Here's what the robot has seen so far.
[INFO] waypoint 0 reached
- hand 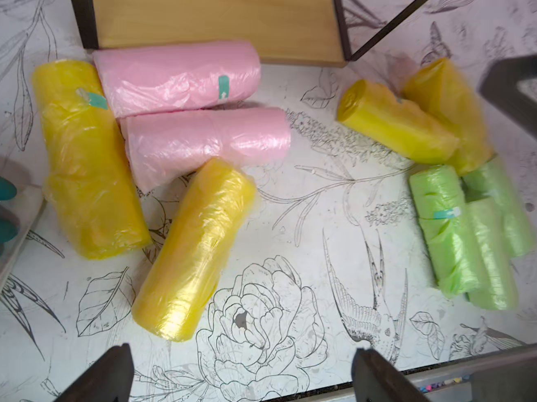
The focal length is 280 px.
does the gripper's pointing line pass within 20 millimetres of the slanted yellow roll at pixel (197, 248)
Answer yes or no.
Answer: no
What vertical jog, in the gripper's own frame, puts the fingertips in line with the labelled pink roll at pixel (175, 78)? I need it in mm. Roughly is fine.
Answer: up: 75 millimetres
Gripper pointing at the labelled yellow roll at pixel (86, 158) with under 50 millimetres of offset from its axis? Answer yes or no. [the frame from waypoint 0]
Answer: no
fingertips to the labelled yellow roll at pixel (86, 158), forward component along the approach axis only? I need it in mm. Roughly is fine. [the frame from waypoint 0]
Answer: 126 millimetres
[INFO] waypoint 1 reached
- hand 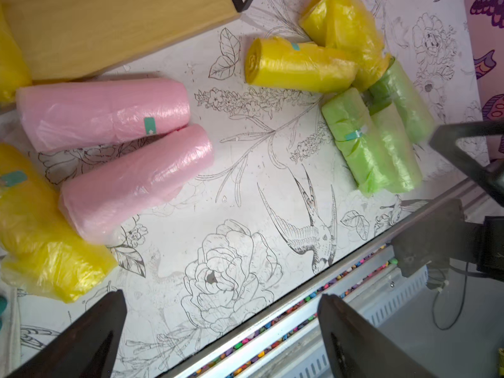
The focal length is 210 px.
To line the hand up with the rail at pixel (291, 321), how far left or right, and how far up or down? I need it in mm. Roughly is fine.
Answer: right: 98 millimetres, down: 216 millimetres
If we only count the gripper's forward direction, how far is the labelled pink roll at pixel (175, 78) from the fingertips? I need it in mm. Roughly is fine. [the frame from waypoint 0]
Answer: 188 millimetres
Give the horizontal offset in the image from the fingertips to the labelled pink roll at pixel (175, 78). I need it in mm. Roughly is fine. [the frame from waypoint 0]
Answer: left: 58 millimetres
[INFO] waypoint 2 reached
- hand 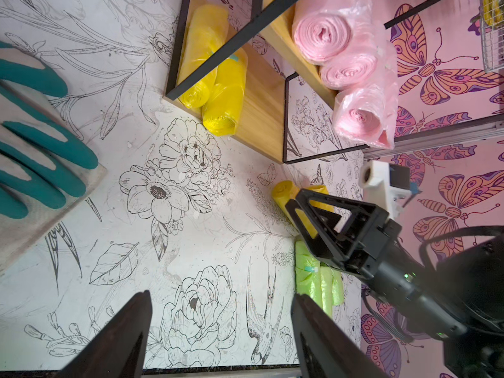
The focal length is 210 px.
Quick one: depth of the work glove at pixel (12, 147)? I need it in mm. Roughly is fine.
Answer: 171 millimetres
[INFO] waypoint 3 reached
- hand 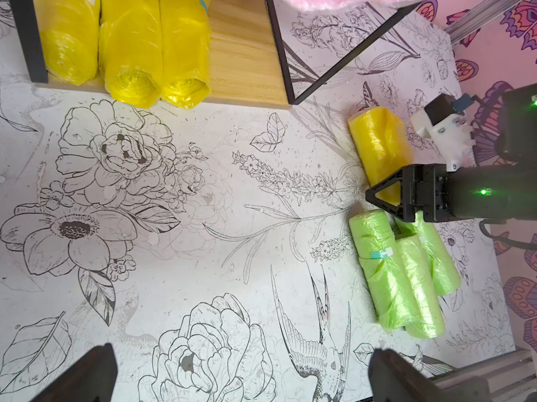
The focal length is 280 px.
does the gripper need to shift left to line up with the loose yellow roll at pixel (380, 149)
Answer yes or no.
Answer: no
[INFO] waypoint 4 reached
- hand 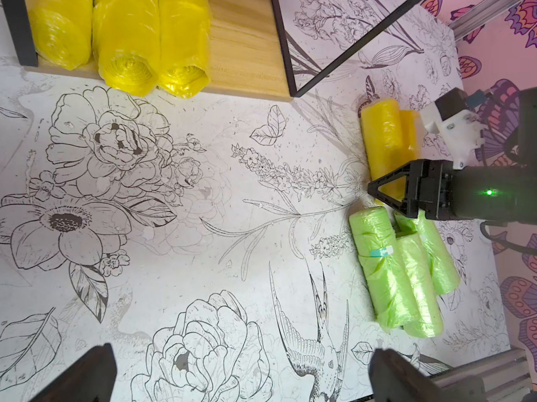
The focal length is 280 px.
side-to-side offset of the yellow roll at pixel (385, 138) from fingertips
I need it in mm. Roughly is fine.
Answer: right: 206 millimetres
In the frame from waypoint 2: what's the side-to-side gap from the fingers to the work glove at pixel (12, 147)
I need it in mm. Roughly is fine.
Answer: left: 170 millimetres
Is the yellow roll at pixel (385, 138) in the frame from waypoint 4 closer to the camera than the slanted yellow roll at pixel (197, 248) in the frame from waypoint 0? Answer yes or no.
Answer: no
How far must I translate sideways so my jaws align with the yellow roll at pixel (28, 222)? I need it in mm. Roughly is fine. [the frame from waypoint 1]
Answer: left: 156 millimetres
